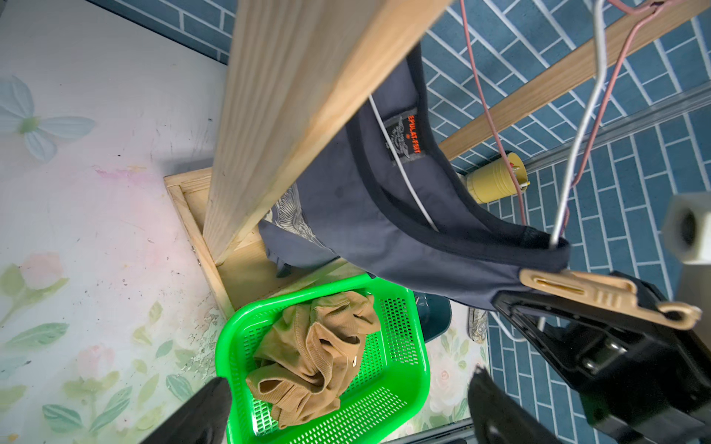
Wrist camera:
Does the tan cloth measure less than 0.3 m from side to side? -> yes
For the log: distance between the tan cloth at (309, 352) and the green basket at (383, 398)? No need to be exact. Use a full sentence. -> The distance separating the tan cloth at (309, 352) and the green basket at (383, 398) is roughly 0.22 m.
